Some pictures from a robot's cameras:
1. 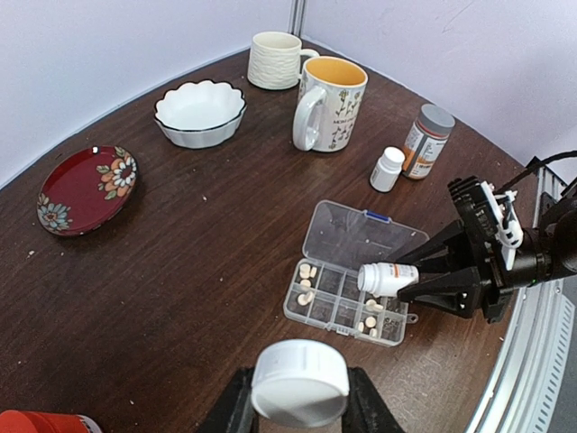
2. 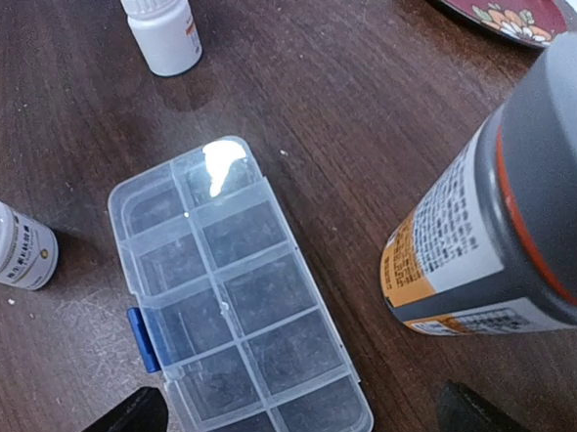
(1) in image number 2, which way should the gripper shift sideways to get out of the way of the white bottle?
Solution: Right
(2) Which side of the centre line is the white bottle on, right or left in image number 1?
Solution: Right
